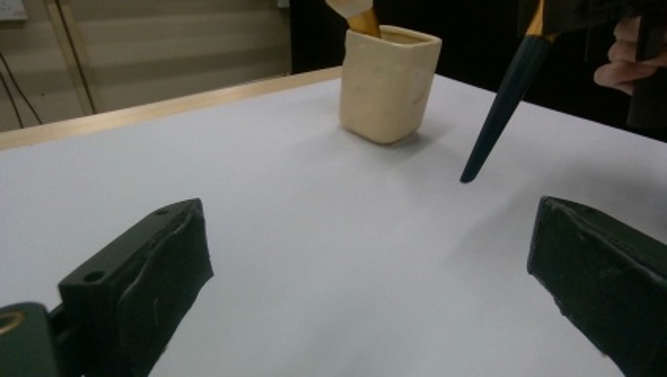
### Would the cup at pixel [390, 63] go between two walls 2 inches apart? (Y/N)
N.

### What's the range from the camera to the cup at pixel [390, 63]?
~32.6 centimeters.

